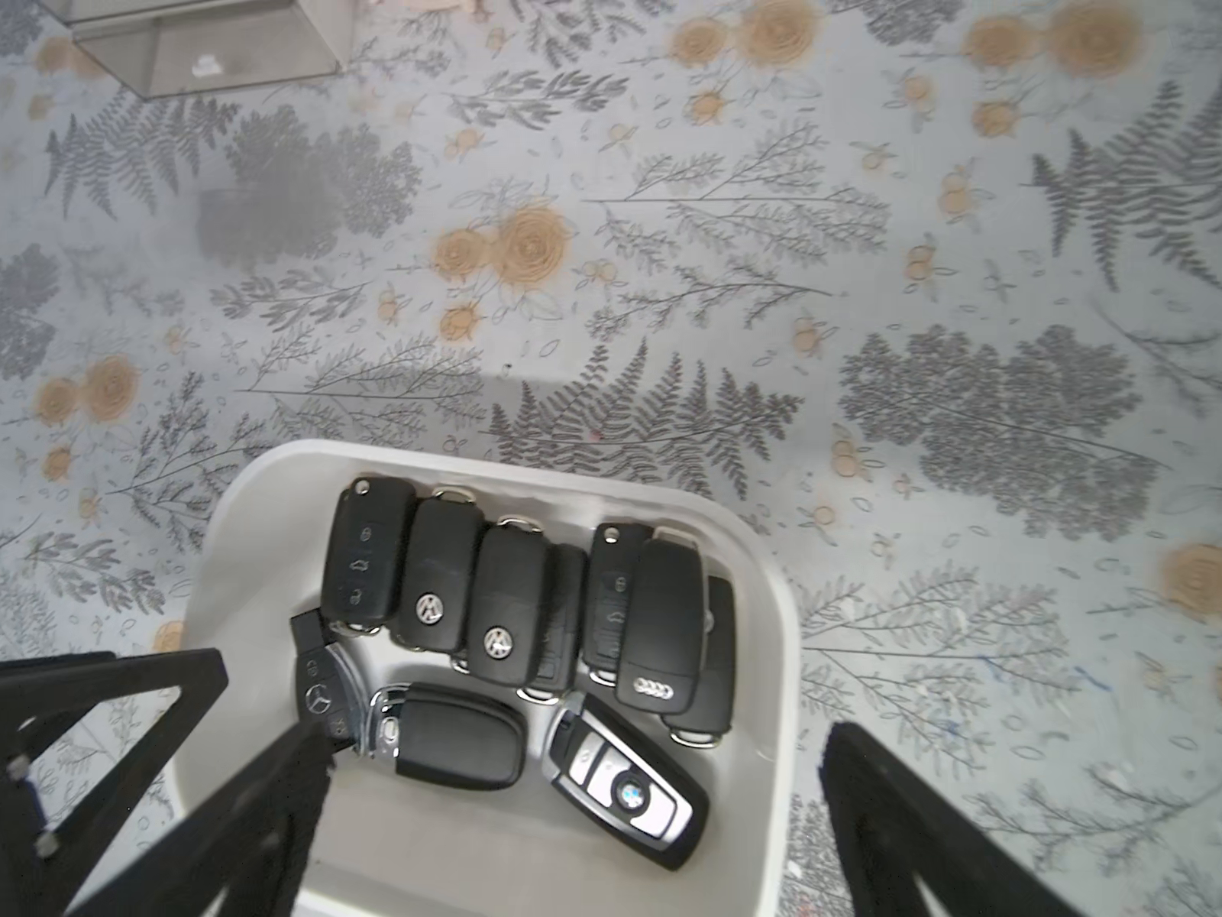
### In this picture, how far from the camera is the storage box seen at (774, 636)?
Approx. 0.19 m.

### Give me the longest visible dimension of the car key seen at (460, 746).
Approx. 0.08 m.

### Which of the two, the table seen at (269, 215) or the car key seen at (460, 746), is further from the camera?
The table.

